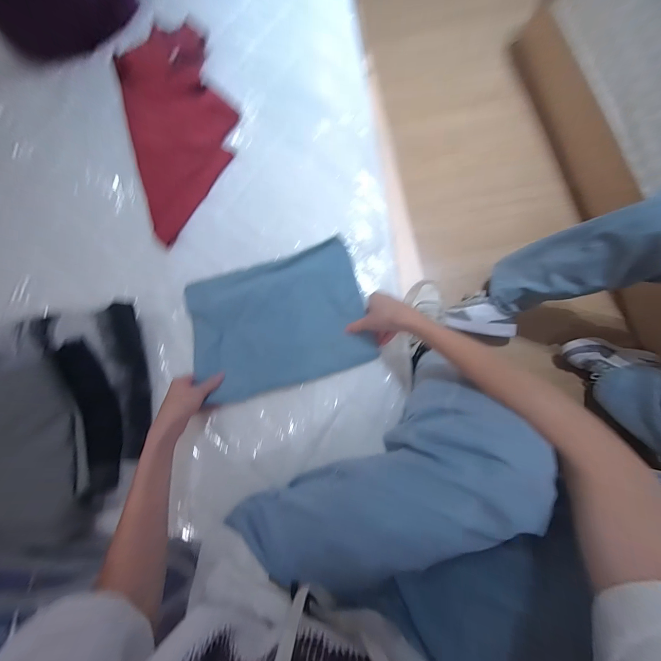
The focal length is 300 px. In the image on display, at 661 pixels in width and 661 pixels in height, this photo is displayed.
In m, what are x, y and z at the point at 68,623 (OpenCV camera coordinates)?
(-0.237, 0.265, 0.270)

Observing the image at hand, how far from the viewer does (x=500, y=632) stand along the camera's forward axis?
0.29 meters

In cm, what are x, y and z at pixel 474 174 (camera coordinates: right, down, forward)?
(57.8, -62.8, 119.8)

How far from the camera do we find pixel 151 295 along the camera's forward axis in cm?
58.0

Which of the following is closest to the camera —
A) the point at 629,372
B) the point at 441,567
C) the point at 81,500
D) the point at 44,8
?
the point at 441,567

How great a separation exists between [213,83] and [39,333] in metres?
0.62

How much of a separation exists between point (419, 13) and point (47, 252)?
134.4cm

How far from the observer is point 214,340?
0.54 m

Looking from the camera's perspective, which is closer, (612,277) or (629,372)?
(612,277)

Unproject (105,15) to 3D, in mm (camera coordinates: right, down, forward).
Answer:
(-502, -704, 667)

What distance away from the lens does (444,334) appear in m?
0.39

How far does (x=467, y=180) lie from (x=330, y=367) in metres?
1.12

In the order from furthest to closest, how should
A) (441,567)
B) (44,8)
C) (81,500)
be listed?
1. (44,8)
2. (81,500)
3. (441,567)

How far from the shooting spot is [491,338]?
39.19 inches

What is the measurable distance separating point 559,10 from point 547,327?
36.38 inches

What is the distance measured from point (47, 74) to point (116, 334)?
69.6 centimetres

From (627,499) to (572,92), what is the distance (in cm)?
120.1

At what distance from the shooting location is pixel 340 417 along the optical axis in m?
0.52

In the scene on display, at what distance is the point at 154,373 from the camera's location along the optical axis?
0.56m

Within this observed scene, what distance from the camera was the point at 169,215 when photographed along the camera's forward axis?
0.60 meters

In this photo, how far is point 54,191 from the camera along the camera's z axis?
63.5 cm

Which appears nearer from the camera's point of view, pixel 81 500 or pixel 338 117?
pixel 81 500

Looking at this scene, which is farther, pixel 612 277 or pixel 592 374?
pixel 592 374
